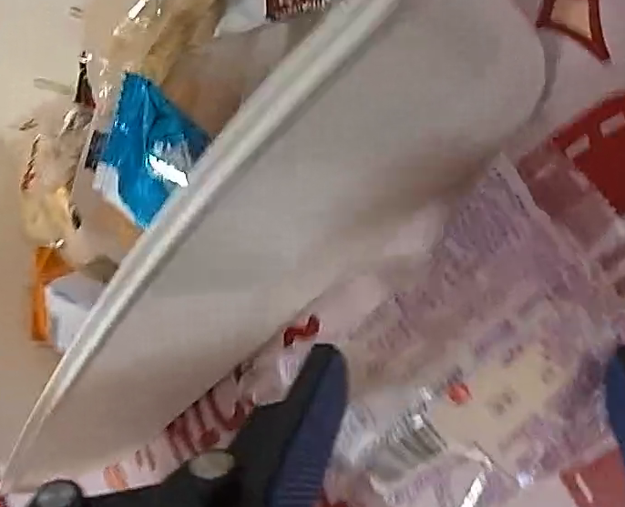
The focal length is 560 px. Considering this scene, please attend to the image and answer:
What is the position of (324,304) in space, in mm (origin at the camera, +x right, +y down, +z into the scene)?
(4, 18, 193)

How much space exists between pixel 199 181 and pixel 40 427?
0.413ft

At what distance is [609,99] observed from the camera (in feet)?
0.41

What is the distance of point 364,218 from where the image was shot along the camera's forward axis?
0.15 metres

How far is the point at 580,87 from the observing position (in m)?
0.13

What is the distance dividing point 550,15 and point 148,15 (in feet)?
0.41

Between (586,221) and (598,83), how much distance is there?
0.125ft

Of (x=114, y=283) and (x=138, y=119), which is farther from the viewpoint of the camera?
(x=138, y=119)

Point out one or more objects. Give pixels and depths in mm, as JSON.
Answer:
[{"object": "bin", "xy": [381, 149], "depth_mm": 115}]

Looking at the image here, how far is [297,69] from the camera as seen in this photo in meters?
0.08

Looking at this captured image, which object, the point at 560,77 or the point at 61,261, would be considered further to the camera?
the point at 61,261

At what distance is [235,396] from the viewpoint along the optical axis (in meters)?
0.23

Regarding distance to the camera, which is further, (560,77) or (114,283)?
(560,77)

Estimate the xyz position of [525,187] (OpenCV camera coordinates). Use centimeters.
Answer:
(5.6, -1.7, 13.9)

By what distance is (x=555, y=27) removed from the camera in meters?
0.14

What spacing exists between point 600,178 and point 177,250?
0.342ft

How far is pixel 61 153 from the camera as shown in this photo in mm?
271

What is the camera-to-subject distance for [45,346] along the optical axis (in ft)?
1.01
